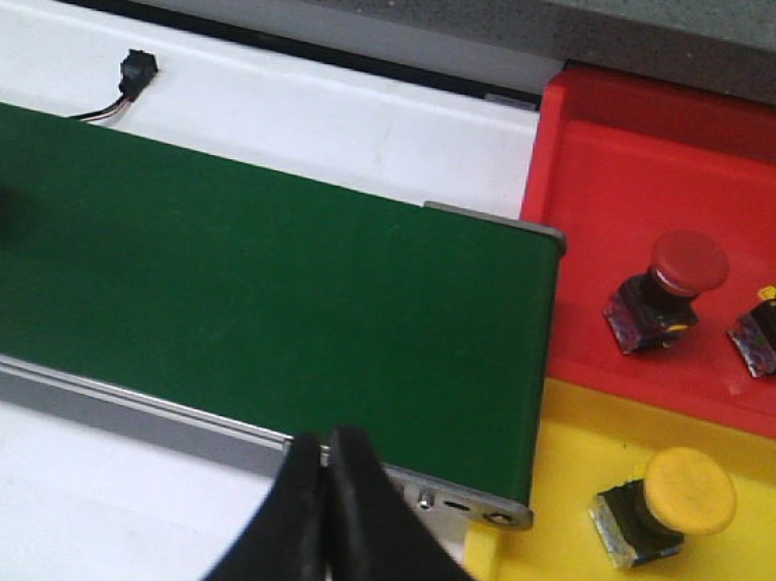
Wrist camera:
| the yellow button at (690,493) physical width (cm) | 3.7 |
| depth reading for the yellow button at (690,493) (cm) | 29.0 |
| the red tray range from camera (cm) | 49.1 |
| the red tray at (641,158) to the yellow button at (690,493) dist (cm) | 27.9 |
